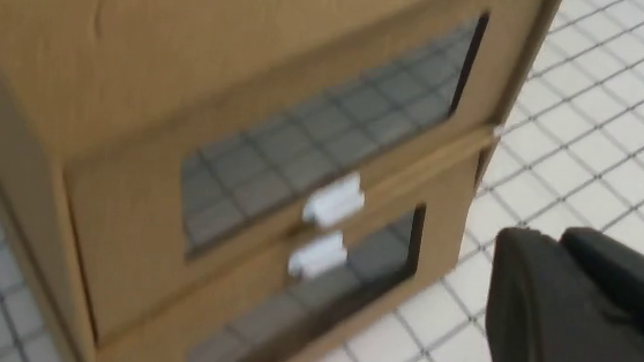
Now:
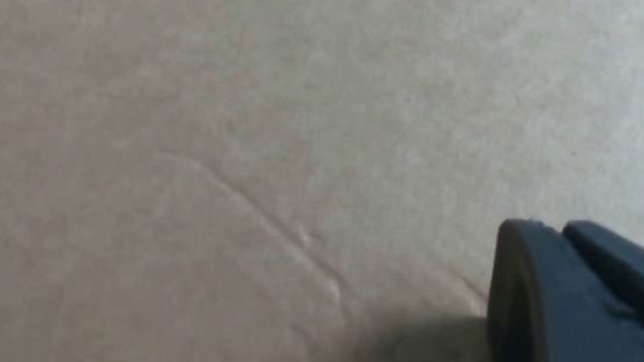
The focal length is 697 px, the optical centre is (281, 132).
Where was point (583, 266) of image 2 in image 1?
on the gripper
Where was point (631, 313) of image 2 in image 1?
on the gripper
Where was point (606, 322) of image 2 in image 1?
on the gripper
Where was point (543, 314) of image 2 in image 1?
on the gripper
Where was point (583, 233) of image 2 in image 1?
on the gripper
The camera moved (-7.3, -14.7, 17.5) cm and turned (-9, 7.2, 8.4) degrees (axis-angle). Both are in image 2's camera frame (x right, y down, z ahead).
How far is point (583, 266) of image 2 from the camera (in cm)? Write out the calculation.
Match in image 1: it moves with the camera, so can't triangulate
Depth: about 9.8 cm
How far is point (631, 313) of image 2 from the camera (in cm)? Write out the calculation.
Match in image 1: it moves with the camera, so can't triangulate
Depth: about 8.7 cm
